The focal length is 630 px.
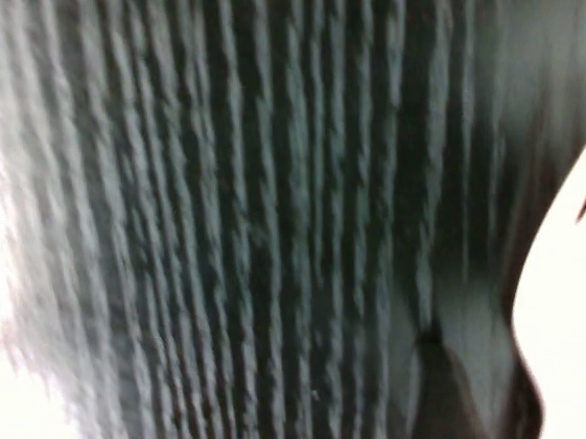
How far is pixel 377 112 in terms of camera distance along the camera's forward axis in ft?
0.315

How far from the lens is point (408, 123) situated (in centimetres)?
9.7

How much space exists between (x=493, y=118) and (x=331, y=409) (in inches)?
2.34

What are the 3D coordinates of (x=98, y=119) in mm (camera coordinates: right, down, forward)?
(-30, -15, 98)

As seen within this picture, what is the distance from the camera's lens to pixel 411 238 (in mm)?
104

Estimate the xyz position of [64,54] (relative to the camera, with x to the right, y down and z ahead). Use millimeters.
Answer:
(-34, -24, 95)

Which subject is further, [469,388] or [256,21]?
[469,388]

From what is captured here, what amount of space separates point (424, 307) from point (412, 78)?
39mm

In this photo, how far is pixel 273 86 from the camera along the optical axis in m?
0.095

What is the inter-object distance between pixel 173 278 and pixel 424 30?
0.056m

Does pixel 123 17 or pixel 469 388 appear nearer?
pixel 123 17

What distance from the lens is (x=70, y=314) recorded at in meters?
0.110

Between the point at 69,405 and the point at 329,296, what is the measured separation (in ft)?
0.171

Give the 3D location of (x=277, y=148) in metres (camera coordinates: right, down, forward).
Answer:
(-0.002, -0.011, 0.099)

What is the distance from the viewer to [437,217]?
10.2cm

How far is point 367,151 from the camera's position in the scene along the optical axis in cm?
9.8

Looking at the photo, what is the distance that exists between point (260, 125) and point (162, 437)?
0.206 feet

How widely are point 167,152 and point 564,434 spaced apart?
3.42 inches

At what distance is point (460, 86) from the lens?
0.094 m

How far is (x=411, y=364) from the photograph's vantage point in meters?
0.113
